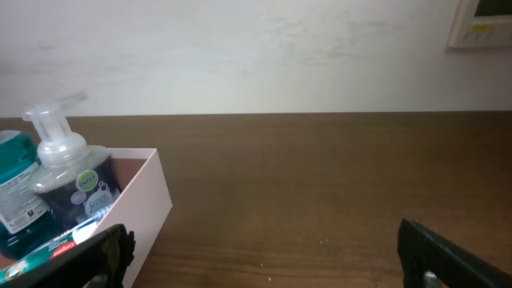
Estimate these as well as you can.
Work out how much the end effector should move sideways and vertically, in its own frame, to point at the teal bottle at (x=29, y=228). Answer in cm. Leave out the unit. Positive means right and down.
-25.0, 13.3
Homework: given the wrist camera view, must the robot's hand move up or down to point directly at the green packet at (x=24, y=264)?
down
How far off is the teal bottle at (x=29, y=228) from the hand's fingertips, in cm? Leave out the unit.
31.9
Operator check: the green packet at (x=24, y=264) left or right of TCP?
left
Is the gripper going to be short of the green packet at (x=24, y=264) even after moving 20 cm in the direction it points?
No.
